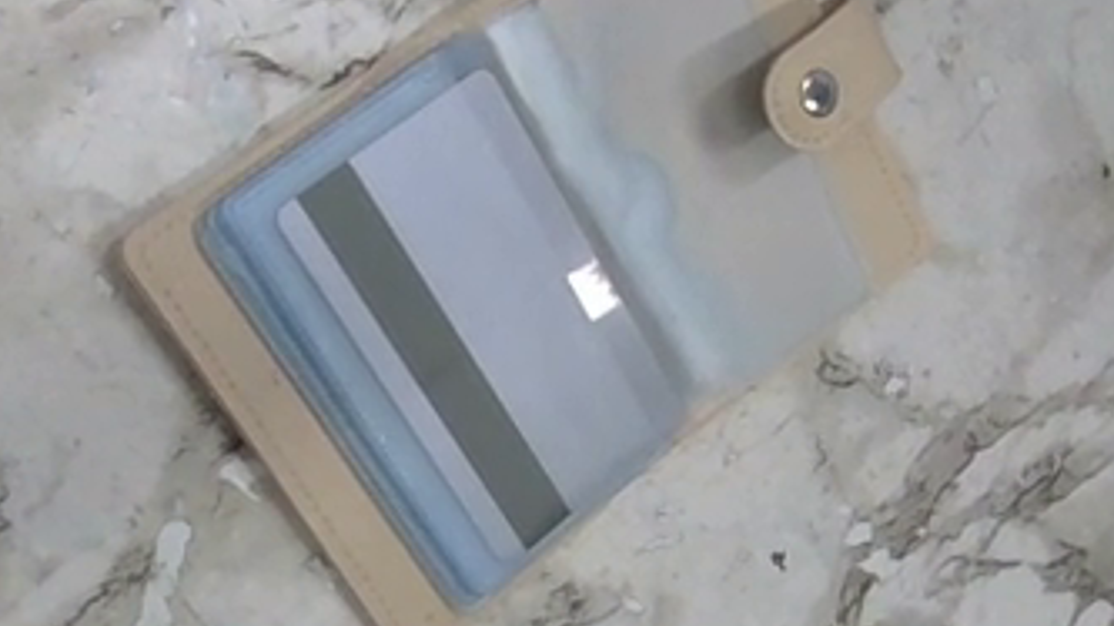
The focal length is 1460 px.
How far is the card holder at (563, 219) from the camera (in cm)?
30.8
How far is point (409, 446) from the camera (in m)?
0.287
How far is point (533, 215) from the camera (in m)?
0.293
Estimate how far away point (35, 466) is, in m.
0.263
